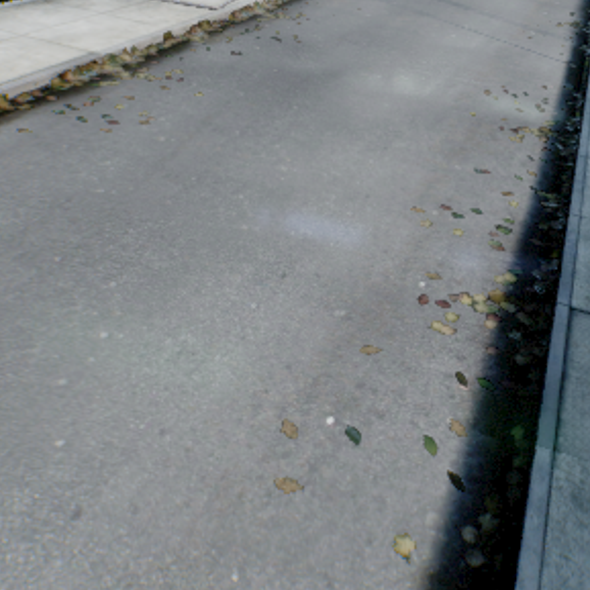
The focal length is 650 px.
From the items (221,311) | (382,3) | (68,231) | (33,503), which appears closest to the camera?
(33,503)

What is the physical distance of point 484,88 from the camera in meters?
11.3

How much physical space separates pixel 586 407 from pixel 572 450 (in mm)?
473

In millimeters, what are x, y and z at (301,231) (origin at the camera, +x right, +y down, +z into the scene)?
(87, -706, 7260)

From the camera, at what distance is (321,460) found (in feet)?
16.4

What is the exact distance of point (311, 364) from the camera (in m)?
5.72

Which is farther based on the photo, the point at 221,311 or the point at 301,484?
the point at 221,311

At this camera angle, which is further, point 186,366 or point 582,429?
point 186,366

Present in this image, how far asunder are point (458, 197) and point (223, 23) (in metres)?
7.61

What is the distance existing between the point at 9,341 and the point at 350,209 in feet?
11.7

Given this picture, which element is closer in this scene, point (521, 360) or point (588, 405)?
point (588, 405)

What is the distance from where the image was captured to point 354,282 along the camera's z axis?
6584 mm

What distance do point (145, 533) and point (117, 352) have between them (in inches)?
64.4

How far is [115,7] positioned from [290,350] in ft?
32.3

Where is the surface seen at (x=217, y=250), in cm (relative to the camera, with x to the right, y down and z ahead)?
(-74, -49, 695)

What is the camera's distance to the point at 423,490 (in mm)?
4793

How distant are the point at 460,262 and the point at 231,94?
5120 millimetres

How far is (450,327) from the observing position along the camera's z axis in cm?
609

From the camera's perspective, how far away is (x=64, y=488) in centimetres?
487

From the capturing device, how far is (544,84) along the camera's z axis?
11.7 m

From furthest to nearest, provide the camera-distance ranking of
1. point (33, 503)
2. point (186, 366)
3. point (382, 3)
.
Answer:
point (382, 3) > point (186, 366) > point (33, 503)

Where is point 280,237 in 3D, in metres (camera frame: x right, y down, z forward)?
(-0.13, -0.63, 7.16)

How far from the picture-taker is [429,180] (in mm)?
8320
